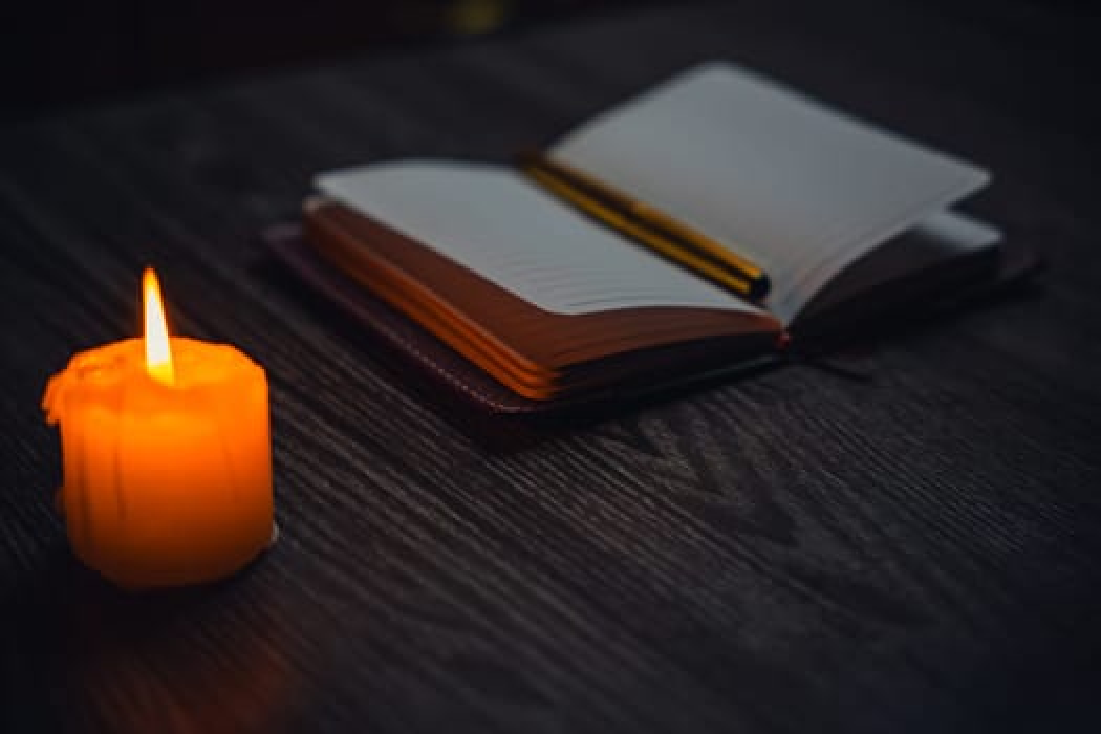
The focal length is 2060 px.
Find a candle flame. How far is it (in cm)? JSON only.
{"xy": [156, 332], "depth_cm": 47.5}
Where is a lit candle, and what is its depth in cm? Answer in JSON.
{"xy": [164, 456], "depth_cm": 47.0}
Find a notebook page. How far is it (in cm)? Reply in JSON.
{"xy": [521, 238], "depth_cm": 59.6}
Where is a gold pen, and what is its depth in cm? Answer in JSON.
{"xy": [649, 225], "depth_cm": 62.9}
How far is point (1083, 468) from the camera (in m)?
0.555
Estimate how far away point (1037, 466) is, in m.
0.554
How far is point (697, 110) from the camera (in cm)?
68.0
